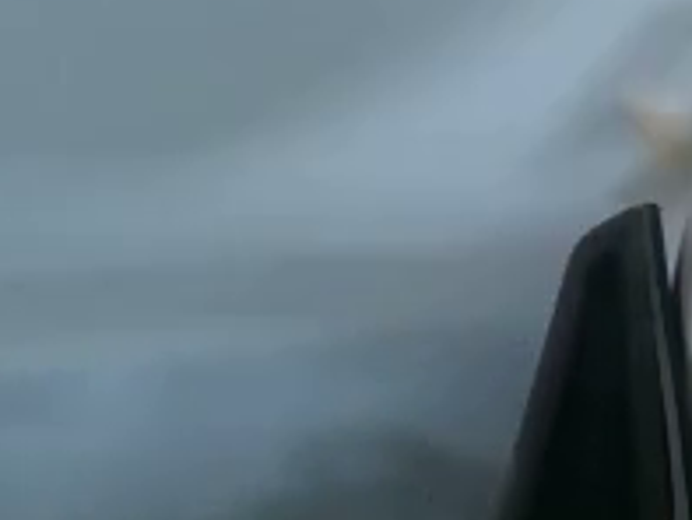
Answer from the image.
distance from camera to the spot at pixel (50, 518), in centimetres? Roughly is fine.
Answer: approx. 91 cm
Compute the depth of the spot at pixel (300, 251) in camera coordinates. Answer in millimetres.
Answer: approx. 564 mm
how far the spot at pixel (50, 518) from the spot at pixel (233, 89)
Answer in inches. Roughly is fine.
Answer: approx. 25 in
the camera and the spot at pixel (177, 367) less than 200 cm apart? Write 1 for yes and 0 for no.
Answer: 1
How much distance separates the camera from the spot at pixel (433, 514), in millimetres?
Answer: approx. 949 mm
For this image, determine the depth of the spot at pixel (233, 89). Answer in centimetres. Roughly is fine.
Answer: approx. 35 cm
